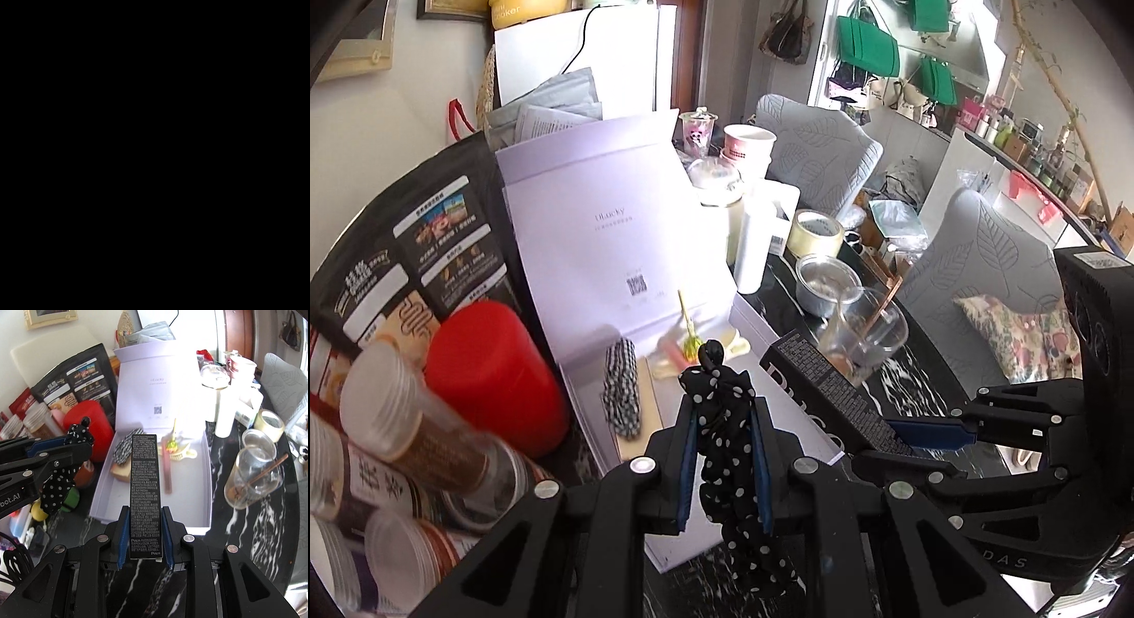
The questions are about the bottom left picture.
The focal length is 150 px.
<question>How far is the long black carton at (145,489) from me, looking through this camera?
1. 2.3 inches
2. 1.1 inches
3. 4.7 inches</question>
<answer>3</answer>
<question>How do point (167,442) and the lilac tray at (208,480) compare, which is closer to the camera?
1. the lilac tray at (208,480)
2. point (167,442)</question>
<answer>1</answer>
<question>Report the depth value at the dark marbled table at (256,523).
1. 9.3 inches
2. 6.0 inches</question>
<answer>1</answer>
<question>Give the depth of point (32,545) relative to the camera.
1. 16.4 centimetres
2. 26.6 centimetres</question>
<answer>2</answer>
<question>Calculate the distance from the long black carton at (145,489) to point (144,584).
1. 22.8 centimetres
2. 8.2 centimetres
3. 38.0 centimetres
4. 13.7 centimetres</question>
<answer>1</answer>
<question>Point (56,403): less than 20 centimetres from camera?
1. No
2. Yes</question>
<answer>1</answer>
